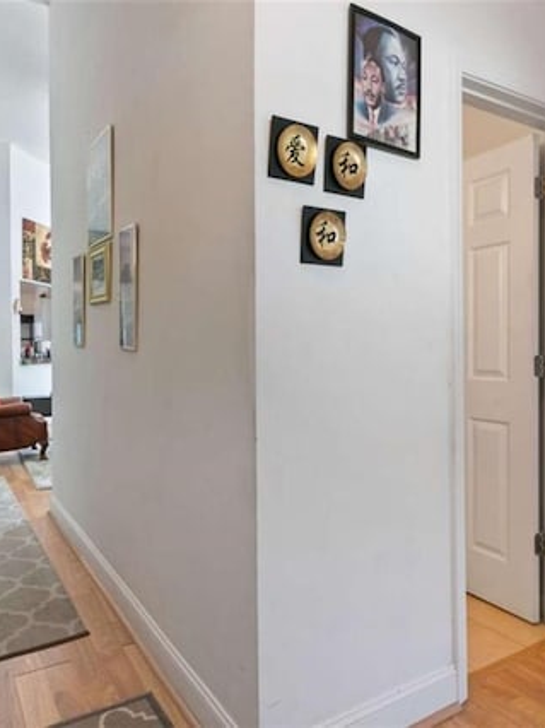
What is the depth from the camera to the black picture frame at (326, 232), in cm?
137.3
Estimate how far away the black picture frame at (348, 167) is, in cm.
141.4
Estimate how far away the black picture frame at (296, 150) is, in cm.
132.6
